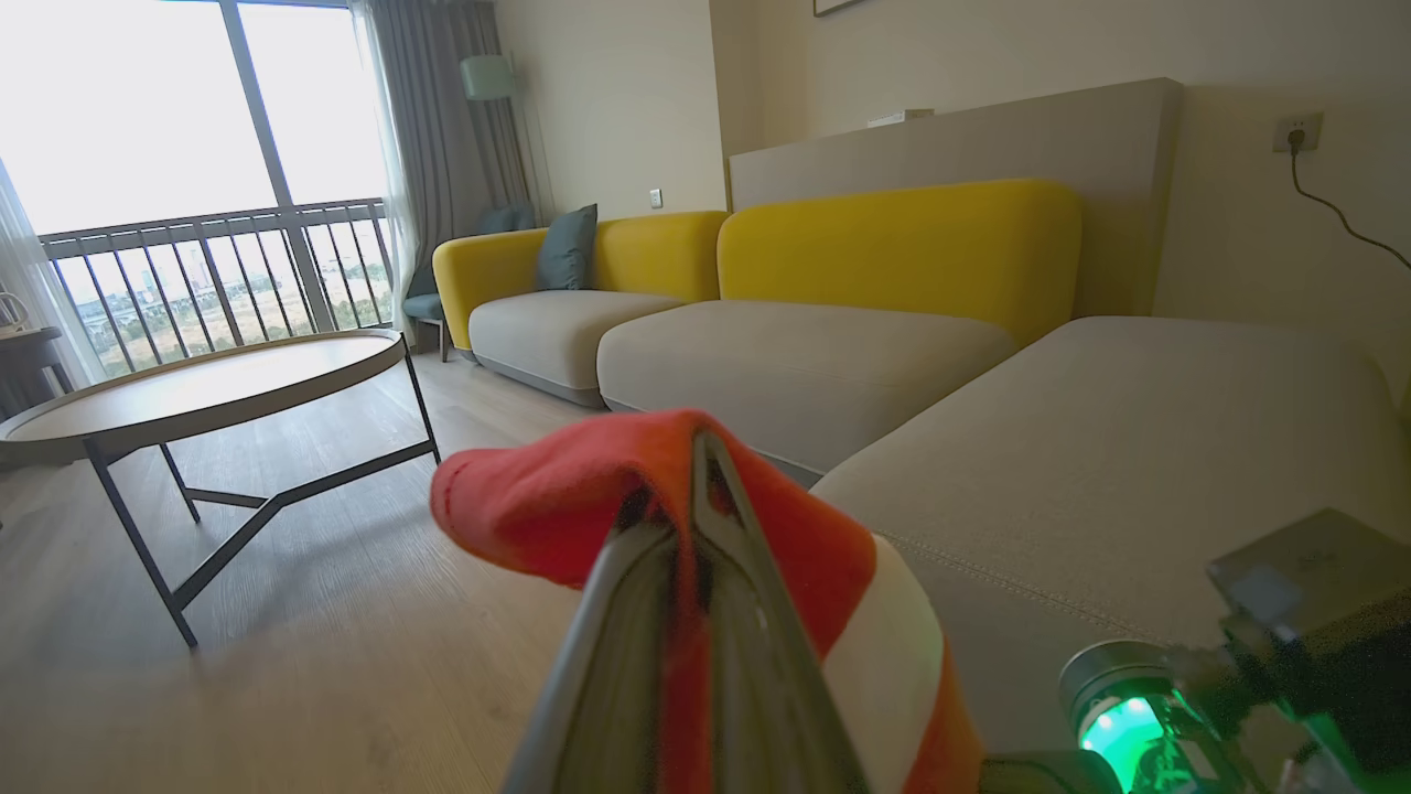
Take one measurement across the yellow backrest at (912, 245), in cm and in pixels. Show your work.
Real size ≈ 109.7 cm
Endpoints: (729, 219), (1076, 269)
Size in pixels = sqrt((1076 - 729)^2 + (269 - 219)^2) = 351 px
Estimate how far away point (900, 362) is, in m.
1.056
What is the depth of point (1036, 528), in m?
0.508
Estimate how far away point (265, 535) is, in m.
1.376
